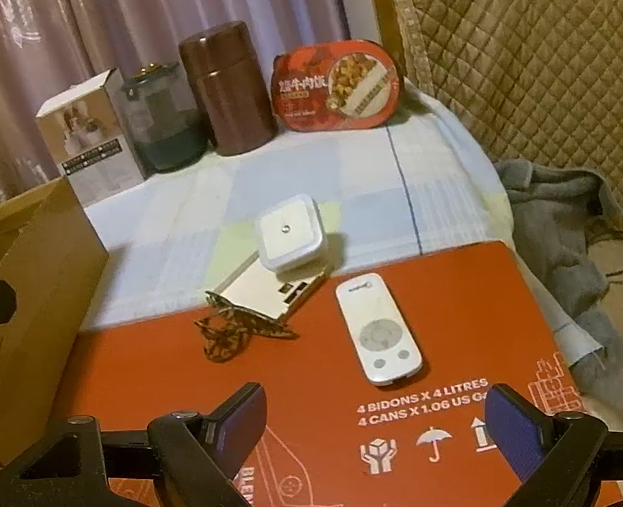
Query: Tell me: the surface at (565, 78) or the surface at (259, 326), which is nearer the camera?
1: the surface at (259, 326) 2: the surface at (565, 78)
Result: 1
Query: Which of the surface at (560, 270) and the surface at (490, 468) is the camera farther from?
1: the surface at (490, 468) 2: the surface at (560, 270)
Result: 2
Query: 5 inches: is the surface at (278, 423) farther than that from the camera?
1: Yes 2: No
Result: 1
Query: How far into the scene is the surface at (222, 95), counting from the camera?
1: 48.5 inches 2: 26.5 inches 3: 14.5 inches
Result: 2
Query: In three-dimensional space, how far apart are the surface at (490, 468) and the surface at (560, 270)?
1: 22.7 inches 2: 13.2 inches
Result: 1
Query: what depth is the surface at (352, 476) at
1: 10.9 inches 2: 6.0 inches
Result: 1
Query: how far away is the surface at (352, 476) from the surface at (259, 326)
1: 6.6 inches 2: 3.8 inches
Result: 1
